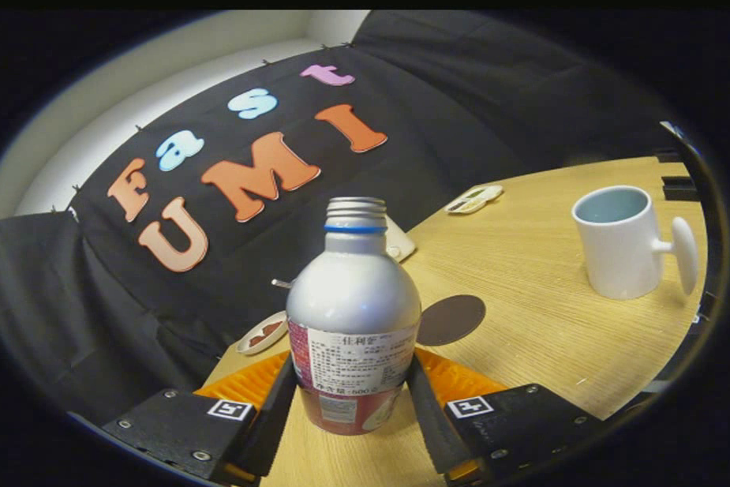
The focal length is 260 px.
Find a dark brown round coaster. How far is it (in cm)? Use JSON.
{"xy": [452, 320], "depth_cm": 26.9}
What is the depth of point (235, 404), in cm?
7.4
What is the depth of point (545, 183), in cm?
35.3
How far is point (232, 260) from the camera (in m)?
0.92
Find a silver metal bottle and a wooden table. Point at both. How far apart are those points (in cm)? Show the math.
Silver metal bottle: at (351, 315), depth ≈ 9.7 cm
Wooden table: at (542, 339), depth ≈ 15.1 cm
Difference across the image ≈ 16.3 cm
Depth difference = 15.1 - 9.7 = 5.4 cm
Straight-line distance = √(difference across the image² + depth difference²) = √(16.3² + 5.4²) = 17.2 cm
